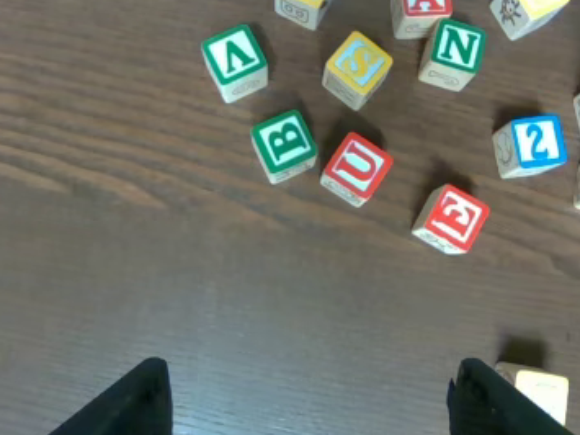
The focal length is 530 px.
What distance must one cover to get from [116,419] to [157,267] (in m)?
0.253

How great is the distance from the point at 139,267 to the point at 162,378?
23.7cm

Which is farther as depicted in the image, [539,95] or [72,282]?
[539,95]

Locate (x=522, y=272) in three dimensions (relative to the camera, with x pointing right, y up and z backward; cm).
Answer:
(14.4, -3.4, -32.5)

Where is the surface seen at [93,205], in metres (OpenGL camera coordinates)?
(-0.118, 0.008, -0.323)

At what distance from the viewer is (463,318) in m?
0.320

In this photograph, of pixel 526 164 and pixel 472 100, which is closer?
pixel 526 164

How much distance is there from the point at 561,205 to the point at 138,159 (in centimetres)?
26.7

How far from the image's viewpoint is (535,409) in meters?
0.073

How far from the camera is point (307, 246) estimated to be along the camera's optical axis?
12.73 inches

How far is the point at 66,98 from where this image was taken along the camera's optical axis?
33.1cm

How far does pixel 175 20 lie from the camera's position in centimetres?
33.9

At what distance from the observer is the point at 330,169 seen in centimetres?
30.0

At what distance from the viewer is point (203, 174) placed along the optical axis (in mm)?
327

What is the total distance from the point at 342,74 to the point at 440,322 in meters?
0.159

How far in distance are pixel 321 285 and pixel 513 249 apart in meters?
0.122

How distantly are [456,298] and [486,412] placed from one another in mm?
256

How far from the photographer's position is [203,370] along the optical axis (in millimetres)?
313

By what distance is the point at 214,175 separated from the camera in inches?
12.89

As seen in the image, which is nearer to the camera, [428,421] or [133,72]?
[428,421]

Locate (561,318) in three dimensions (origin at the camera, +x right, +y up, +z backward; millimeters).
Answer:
(167, -62, -322)
